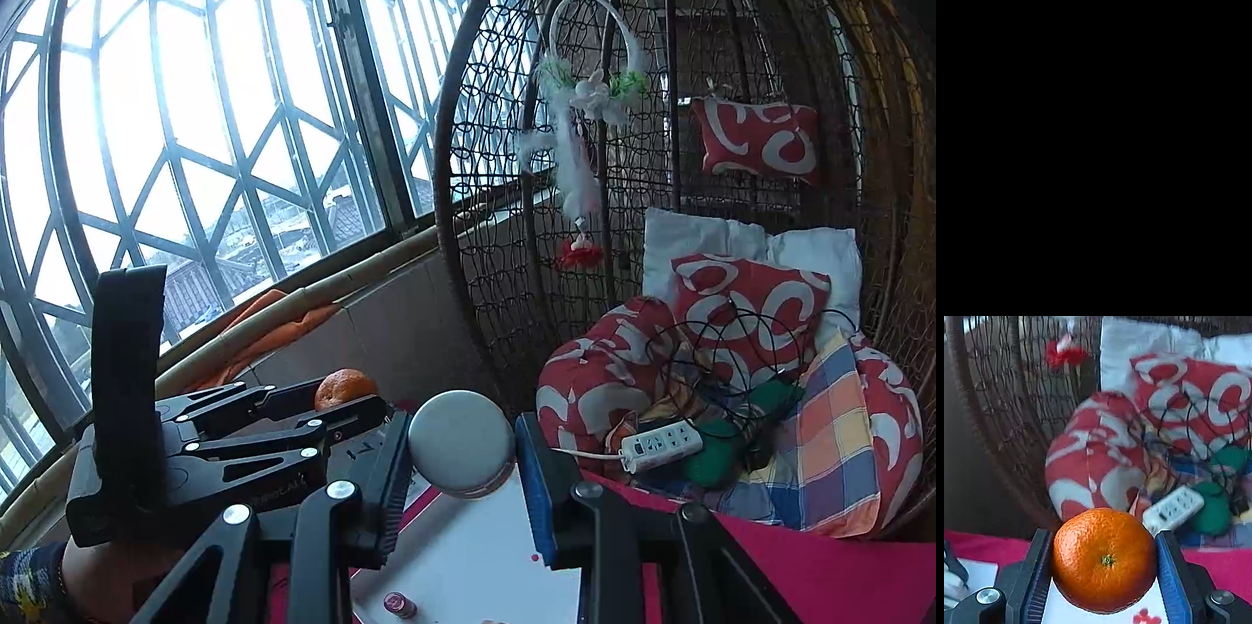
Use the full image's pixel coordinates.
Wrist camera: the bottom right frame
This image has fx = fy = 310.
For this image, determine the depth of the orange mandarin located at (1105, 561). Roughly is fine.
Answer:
The orange mandarin located at (1105, 561) has a depth from the camera of 99 mm.
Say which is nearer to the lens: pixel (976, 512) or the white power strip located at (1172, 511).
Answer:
From the camera's viewpoint, the closer of pixel (976, 512) and the white power strip located at (1172, 511) is the white power strip located at (1172, 511).
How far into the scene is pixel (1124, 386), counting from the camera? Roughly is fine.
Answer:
The z-distance from the camera to pixel (1124, 386) is 782 mm.
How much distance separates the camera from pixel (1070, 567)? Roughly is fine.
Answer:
The z-distance from the camera to pixel (1070, 567) is 99 mm.
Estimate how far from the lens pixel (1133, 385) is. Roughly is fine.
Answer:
Pixel (1133, 385) lies at roughly 775 mm from the camera.
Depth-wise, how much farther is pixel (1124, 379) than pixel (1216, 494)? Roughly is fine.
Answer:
Behind pixel (1216, 494), at a greater camera distance, sits pixel (1124, 379), by 189 mm.
